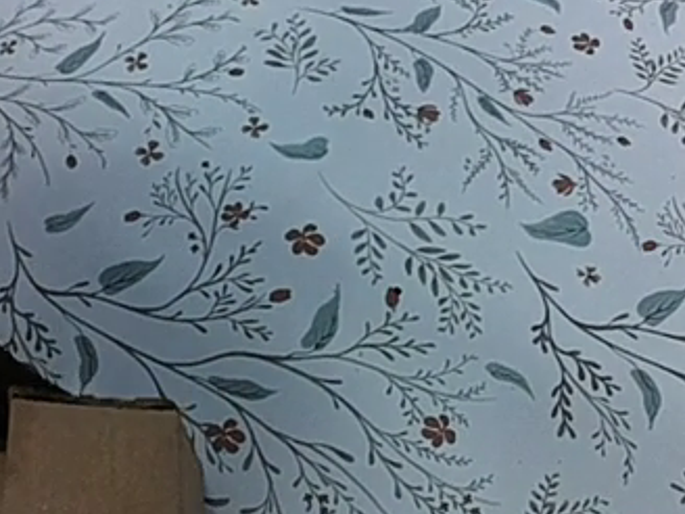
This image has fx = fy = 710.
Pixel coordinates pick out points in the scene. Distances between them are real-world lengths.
Say how far the spot at pixel [535, 1] is from the spot at pixel [533, 358]. -> approx. 22.0 cm
Find the distance between the spot at pixel [554, 105] and the spot at pixel [654, 310]. -> approx. 12.2 cm
What's the camera depth reading for the spot at pixel [533, 358]? -> approx. 30.2 cm
Give me the direct distance from the spot at pixel [527, 460] to the spot at pixel [414, 170]. -> approx. 14.7 cm
How far back from the lens is the spot at pixel [654, 310]? -> approx. 31.1 cm
Given the spot at pixel [554, 105] and the spot at pixel [527, 460], return the one farther from the camera. -> the spot at pixel [554, 105]
